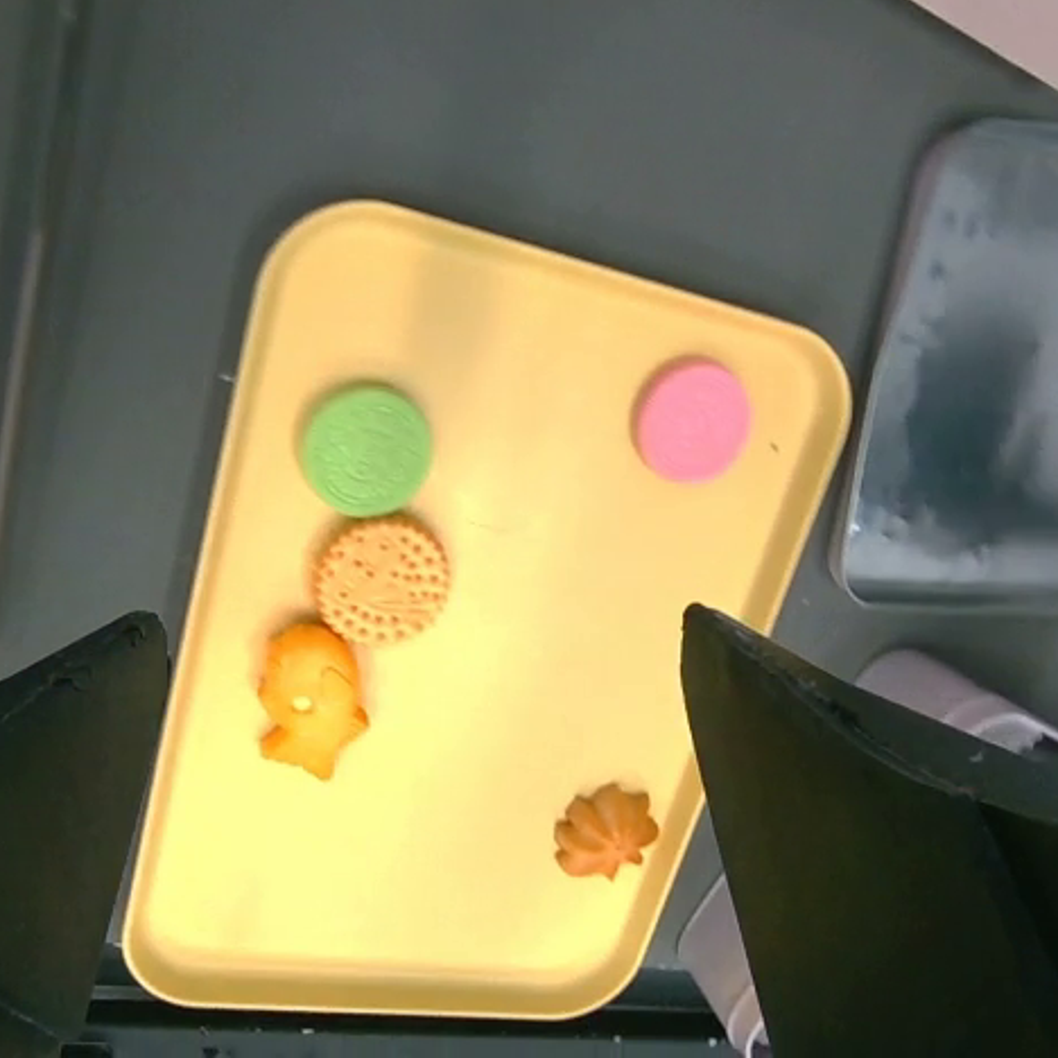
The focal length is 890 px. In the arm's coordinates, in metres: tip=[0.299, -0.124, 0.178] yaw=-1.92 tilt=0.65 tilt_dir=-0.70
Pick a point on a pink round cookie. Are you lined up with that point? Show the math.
Pink round cookie: pixel (690, 423)
Going straight down, the gripper lands at: (309, 459)
Error right in the image ≈ 0.138 m
Error up in the image ≈ 0.006 m
Image right, in the arm's axes = (cos(yaw), sin(yaw)) = (cos(-1.92), sin(-1.92)) = (-0.342, -0.940)
Image up, in the arm's axes = (-sin(yaw), cos(yaw)) = (0.940, -0.342)
Move = error right · image right + error up · image up = 0.138 · (-0.342, -0.940) + 0.006 · (0.940, -0.342) = (-0.042, -0.132) m
New position = tip + move = (0.299, -0.124) + (-0.042, -0.132) = (0.257, -0.256) m
Length of the move = √((-0.042)² + (-0.132)²) = 0.139 m
Lined up (within 0.02 m)? 0.139 ≥ 0.02, so no
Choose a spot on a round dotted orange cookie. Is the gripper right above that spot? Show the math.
Round dotted orange cookie: pixel (380, 582)
Going straight down, the gripper lands at: (309, 459)
Error right in the image ≈ 0.022 m
Error up in the image ≈ -0.044 m
Image right, in the arm's axes = (cos(yaw), sin(yaw)) = (cos(-1.92), sin(-1.92)) = (-0.342, -0.940)
Image up, in the arm's axes = (-sin(yaw), cos(yaw)) = (0.940, -0.342)
Move = error right · image right + error up · image up = 0.022 · (-0.342, -0.940) + (-0.044) · (0.940, -0.342) = (-0.049, -0.006) m
New position = tip + move = (0.299, -0.124) + (-0.049, -0.006) = (0.250, -0.130) m
Length of the move = √((-0.049)² + (-0.006)²) = 0.049 m
Lined up (within 0.02 m)? 0.049 ≥ 0.02, so no
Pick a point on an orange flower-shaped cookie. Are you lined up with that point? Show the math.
Orange flower-shaped cookie: pixel (606, 830)
Going straight down, the gripper lands at: (309, 459)
Error right in the image ≈ 0.116 m
Error up in the image ≈ -0.163 m
Image right, in the arm's axes = (cos(yaw), sin(yaw)) = (cos(-1.92), sin(-1.92)) = (-0.342, -0.940)
Image up, in the arm's axes = (-sin(yaw), cos(yaw)) = (0.940, -0.342)
Move = error right · image right + error up · image up = 0.116 · (-0.342, -0.940) + (-0.163) · (0.940, -0.342) = (-0.193, -0.053) m
New position = tip + move = (0.299, -0.124) + (-0.193, -0.053) = (0.106, -0.177) m
Length of the move = √((-0.193)² + (-0.053)²) = 0.200 m
Lined up (within 0.02 m)? 0.200 ≥ 0.02, so no
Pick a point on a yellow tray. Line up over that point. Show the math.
Yellow tray: pixel (394, 887)
Going straight down, the gripper lands at: (309, 459)
Error right in the image ≈ 0.028 m
Error up in the image ≈ -0.181 m
Image right, in the arm's axes = (cos(yaw), sin(yaw)) = (cos(-1.92), sin(-1.92)) = (-0.342, -0.940)
Image up, in the arm's axes = (-sin(yaw), cos(yaw)) = (0.940, -0.342)
Move = error right · image right + error up · image up = 0.028 · (-0.342, -0.940) + (-0.181) · (0.940, -0.342) = (-0.180, 0.036) m
New position = tip + move = (0.299, -0.124) + (-0.180, 0.036) = (0.119, -0.088) m
Length of the move = √((-0.180)² + 0.036²) = 0.184 m
Lined up already (within 0.02 m)? 0.184 ≥ 0.02, so no
